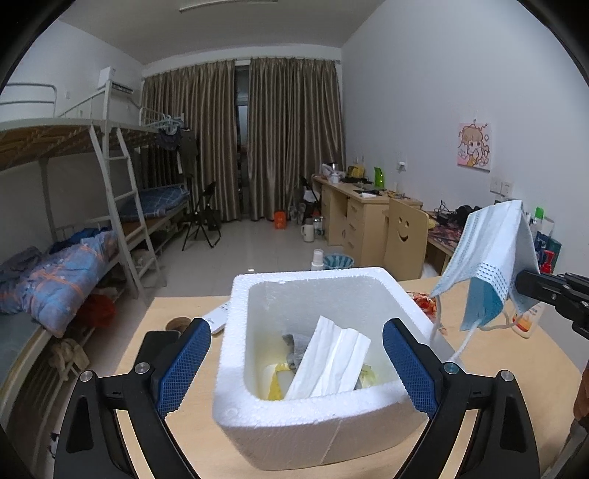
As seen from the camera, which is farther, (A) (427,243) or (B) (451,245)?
(A) (427,243)

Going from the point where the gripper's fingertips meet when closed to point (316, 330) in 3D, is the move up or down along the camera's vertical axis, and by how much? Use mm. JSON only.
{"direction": "down", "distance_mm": 41}

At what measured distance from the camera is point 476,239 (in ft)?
0.308

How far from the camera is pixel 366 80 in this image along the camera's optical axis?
2.121 meters

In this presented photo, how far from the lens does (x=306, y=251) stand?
2491mm

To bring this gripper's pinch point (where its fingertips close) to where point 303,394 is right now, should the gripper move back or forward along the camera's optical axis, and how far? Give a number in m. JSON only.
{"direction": "forward", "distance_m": 0.062}

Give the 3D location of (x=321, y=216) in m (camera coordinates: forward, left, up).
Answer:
(2.847, -0.322, 0.502)

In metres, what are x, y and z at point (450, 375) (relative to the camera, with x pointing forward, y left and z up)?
(0.063, -0.059, -0.045)

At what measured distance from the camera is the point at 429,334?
0.511 ft

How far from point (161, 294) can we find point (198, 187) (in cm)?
211.2

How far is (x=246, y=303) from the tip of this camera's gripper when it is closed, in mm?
82

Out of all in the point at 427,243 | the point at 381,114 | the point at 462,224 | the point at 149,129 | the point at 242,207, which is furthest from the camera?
the point at 242,207

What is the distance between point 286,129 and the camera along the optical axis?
10.034 feet

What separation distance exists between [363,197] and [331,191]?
32.62 inches

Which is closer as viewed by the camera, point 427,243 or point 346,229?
point 427,243

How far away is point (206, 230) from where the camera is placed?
10.192ft

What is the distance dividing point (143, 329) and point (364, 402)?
0.424 m

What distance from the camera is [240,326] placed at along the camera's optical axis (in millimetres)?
171

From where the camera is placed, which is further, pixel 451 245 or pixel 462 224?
pixel 462 224

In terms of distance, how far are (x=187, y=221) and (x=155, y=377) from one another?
3155mm

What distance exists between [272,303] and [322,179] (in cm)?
268.9

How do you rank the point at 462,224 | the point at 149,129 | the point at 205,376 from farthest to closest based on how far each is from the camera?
the point at 149,129, the point at 462,224, the point at 205,376

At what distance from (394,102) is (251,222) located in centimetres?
263.6

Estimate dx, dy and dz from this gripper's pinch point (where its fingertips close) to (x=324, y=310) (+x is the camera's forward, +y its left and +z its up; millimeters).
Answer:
(128, -33, -28)

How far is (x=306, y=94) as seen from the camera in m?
2.837

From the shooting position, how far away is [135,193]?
142.4 centimetres

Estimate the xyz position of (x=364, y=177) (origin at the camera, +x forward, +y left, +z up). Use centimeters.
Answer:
(265.6, -85.9, 99.6)
